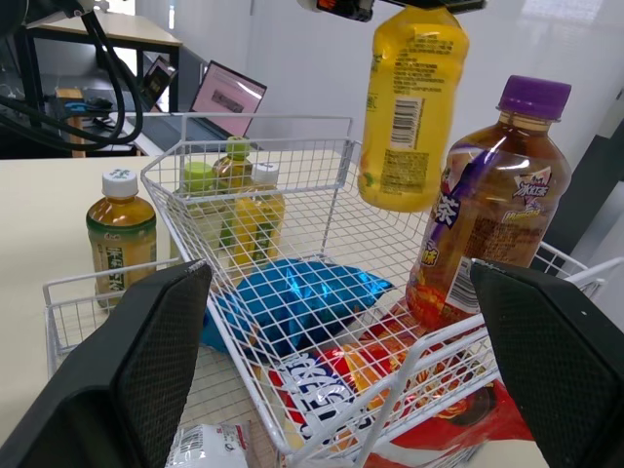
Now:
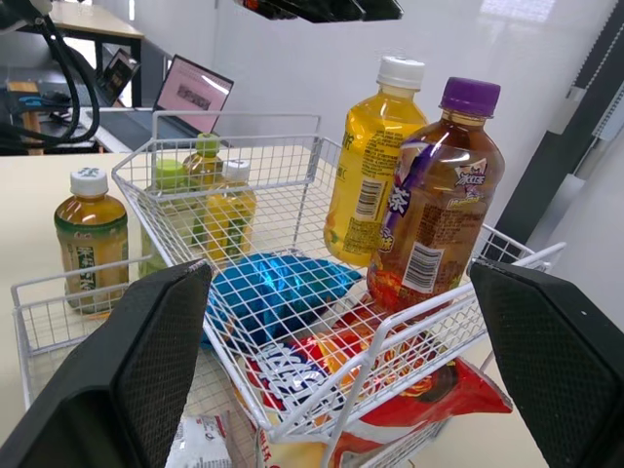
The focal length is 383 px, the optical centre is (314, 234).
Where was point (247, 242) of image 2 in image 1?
[273, 246]
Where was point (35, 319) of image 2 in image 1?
[65, 318]
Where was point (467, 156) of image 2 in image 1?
[527, 163]
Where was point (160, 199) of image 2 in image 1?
[188, 201]
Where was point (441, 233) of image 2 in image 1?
[493, 248]
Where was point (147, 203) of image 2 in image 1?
[174, 205]
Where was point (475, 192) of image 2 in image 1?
[536, 204]
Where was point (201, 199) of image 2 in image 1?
[229, 202]
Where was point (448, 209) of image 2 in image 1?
[502, 222]
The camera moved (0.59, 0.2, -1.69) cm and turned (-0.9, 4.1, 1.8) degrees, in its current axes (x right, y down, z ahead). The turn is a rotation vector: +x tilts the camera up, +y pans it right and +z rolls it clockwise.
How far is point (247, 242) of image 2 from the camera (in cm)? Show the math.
In image 1: (273, 246)
Lens distortion: small
With the camera's turn undone = (273, 246) rotated by (0.9, -4.1, -1.8) degrees = (245, 242)
Shift in x = 245 − 247 = -2 px, too small to triangulate
Depth ≈ 44.9 cm
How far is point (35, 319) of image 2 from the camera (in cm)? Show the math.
In image 1: (65, 318)
Lens distortion: small
With the camera's turn undone = (65, 318) rotated by (0.9, -4.1, -1.8) degrees = (28, 324)
Shift in x = 28 − 35 = -7 px, too small to triangulate
Depth ≈ 36.7 cm
